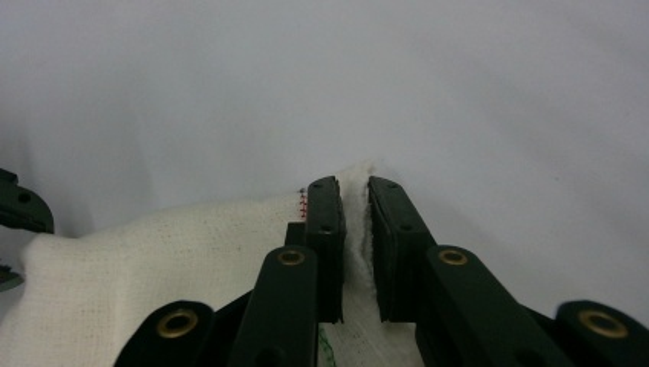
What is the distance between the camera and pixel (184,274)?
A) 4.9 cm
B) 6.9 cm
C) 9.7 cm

C

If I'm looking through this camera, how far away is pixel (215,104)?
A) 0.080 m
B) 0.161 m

B

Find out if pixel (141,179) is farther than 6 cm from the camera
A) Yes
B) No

A

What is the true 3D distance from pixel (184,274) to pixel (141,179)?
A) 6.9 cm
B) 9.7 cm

A

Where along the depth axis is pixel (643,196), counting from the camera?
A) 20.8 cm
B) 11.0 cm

B

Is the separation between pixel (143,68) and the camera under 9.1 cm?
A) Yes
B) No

B

